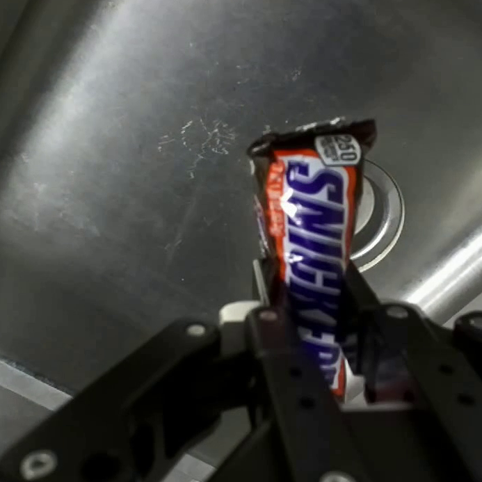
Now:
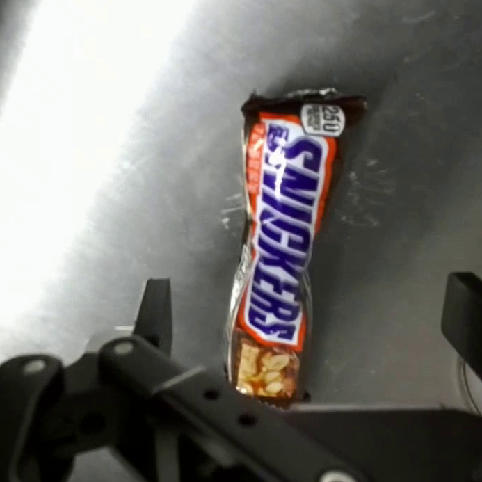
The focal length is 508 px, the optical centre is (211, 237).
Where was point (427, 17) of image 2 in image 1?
[246, 67]
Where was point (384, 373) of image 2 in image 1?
[231, 225]
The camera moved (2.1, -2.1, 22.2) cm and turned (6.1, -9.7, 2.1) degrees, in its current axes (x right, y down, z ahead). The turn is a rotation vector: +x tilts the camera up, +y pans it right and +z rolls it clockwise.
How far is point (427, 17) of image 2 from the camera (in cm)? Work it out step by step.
Same point in image 1: (246, 67)
Lens distortion: small
Corrected for the turn = (246, 67) rotated by (-6.1, 9.7, -2.1) degrees = (327, 119)
Parallax in y = 119 - 17 = 102 px
Pixels from centre = 119 - 237 = -118 px
Depth = (focal length × move down - pixels from centre × move ahead) / parallax = (508 × (-2.1) - (-118) × 22.2) / 102 = (-1066.8 - (-2619.6)) / 102 = 1552.8 / 102 = 15.2 cm
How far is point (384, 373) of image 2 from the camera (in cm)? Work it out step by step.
Same point in image 1: (231, 225)
Lens distortion: small
Corrected for the turn = (231, 225) rotated by (-6.1, 9.7, -2.1) degrees = (319, 277)
Parallax in y = 277 - 373 = -96 px
Pixels from centre = 277 - 237 = 40 px
Depth = (focal length × move down - pixels from centre × move ahead) / parallax = (508 × (-2.1) - 40 × 22.2) / (-96) = (-1066.8 - 888) / (-96) = -1954.8 / (-96) = 20.4 cm
